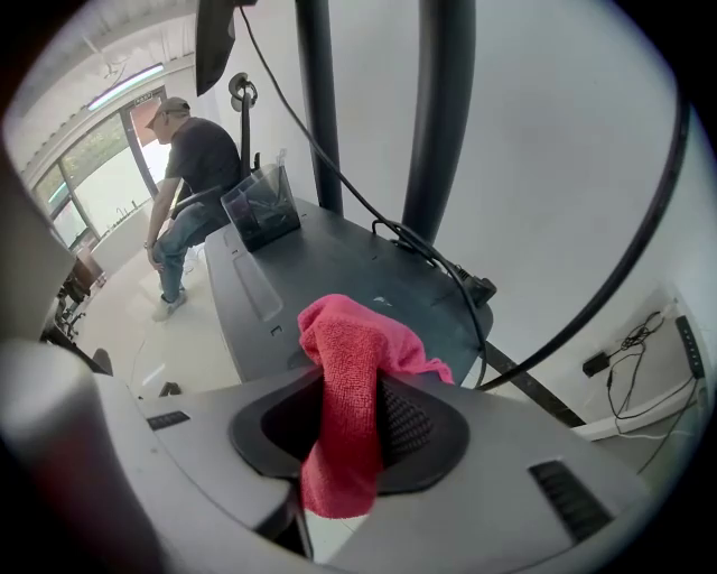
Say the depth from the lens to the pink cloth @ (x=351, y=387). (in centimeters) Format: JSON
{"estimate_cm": 8.8}
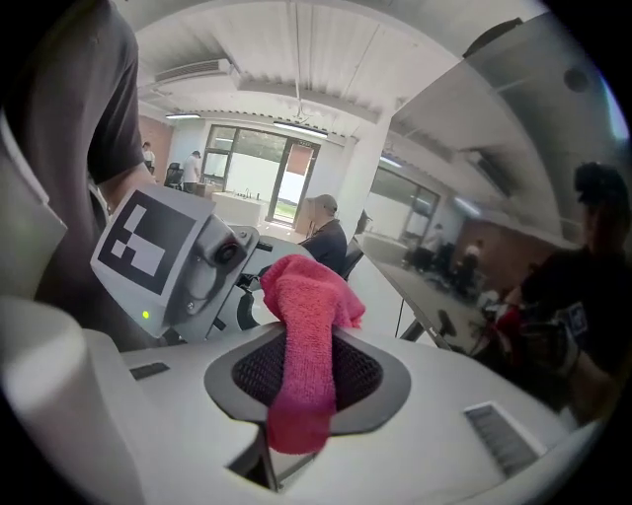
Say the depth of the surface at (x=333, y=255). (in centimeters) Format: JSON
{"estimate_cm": 117.0}
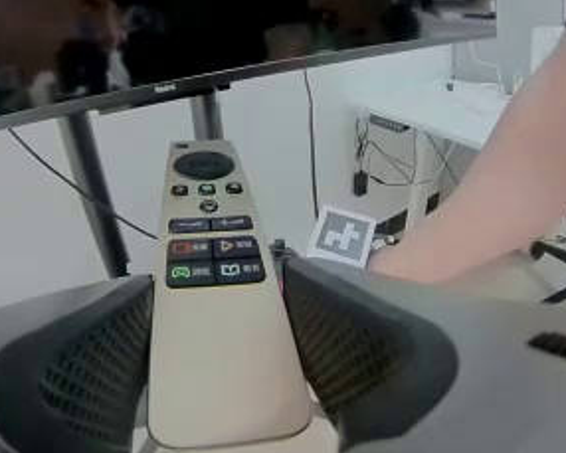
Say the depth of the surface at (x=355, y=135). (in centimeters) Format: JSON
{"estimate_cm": 114.4}
